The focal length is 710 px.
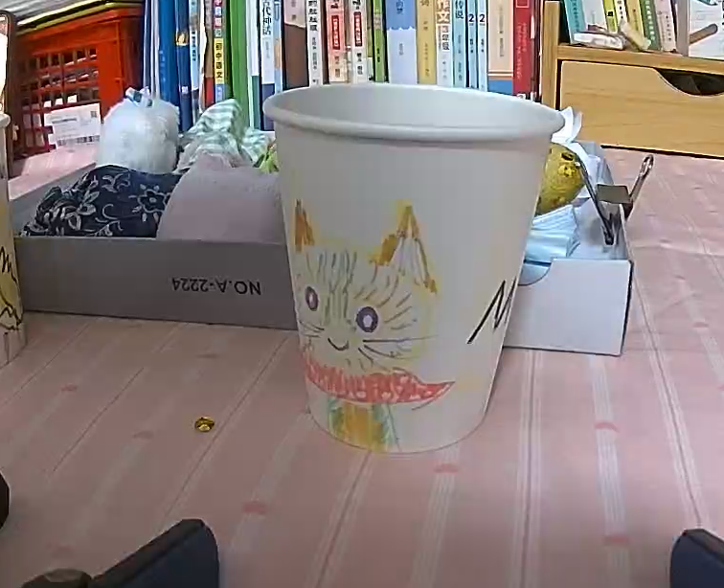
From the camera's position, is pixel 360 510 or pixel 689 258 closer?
pixel 360 510

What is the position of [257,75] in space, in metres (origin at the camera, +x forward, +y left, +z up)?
(0.636, 0.099, 0.202)

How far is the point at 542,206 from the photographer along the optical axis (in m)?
0.316

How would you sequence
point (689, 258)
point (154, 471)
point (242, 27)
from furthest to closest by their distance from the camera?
point (242, 27) > point (689, 258) > point (154, 471)

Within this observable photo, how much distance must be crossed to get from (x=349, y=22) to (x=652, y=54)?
0.864 ft

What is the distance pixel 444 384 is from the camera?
18.3 cm

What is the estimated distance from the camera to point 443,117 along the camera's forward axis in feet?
0.679

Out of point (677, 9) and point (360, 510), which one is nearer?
point (360, 510)

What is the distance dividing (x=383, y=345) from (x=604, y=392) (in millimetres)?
81

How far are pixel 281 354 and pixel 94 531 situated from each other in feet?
0.312

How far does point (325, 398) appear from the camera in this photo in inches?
7.63

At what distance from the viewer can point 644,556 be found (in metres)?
0.145

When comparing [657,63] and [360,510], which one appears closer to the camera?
[360,510]

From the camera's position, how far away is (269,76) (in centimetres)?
63.5

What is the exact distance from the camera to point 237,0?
0.611 meters

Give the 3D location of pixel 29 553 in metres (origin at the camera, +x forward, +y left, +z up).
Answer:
(0.156, 0.084, -0.061)

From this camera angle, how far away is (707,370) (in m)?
0.221

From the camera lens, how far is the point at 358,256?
0.544 feet

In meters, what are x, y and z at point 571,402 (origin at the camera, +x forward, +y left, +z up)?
(0.208, -0.063, -0.032)

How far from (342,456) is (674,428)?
9.6 cm

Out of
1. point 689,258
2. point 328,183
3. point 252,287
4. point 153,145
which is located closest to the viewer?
point 328,183

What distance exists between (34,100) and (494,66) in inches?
17.20

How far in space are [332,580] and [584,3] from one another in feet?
1.900
